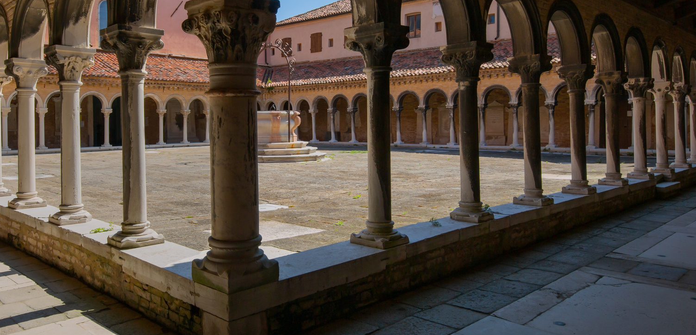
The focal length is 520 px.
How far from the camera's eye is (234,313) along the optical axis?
120 inches

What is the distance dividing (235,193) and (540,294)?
2677mm

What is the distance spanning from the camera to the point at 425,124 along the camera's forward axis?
24891 millimetres

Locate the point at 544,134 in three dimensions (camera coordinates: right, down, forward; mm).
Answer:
(8560, -1501, 23719)

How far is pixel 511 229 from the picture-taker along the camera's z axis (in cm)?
574

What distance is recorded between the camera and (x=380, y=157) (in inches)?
171

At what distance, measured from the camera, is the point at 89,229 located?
15.3ft

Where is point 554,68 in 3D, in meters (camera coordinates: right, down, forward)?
(7.73, -3.78, 20.23)

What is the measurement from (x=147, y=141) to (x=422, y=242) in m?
25.0

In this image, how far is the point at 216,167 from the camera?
128 inches

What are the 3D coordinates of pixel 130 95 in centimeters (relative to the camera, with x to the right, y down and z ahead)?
(-184, -61, 420)

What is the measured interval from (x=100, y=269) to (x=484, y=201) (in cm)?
577

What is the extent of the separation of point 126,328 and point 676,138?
12.3 m

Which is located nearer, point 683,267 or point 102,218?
point 683,267

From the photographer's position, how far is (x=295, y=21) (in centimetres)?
3296

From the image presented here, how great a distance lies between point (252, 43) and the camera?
3199mm

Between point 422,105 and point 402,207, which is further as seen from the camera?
point 422,105

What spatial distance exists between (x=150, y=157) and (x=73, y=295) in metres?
15.0

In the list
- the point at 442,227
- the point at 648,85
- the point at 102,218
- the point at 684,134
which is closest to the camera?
the point at 442,227

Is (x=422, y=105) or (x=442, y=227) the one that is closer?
(x=442, y=227)

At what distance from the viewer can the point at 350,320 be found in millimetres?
3746

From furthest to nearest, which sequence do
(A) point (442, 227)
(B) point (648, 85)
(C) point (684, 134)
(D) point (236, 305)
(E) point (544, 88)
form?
(E) point (544, 88) → (C) point (684, 134) → (B) point (648, 85) → (A) point (442, 227) → (D) point (236, 305)

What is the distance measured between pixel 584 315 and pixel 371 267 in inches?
60.3
